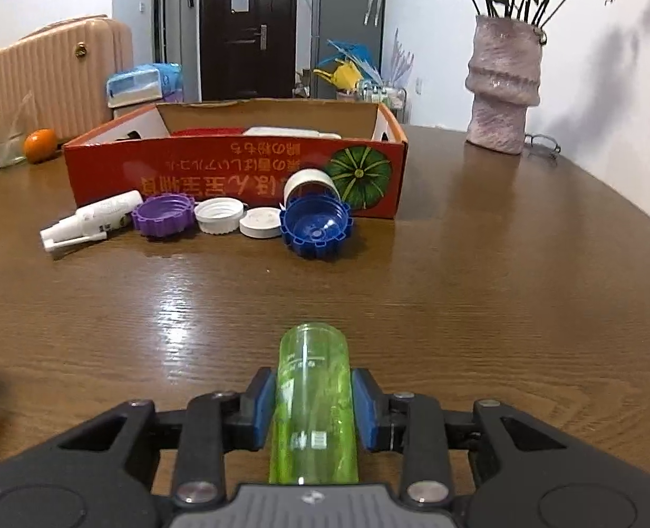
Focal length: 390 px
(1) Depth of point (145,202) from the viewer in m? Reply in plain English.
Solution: Point (145,202) sits about 0.317 metres away.
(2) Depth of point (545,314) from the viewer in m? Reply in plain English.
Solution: Point (545,314) sits about 0.240 metres away.
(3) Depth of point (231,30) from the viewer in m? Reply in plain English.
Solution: Point (231,30) sits about 4.109 metres away.
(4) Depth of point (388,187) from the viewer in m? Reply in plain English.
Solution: Point (388,187) sits about 0.331 metres away.
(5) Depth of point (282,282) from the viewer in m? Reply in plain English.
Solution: Point (282,282) sits about 0.259 metres away.
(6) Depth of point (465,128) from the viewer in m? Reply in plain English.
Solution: Point (465,128) sits about 1.287 metres away.
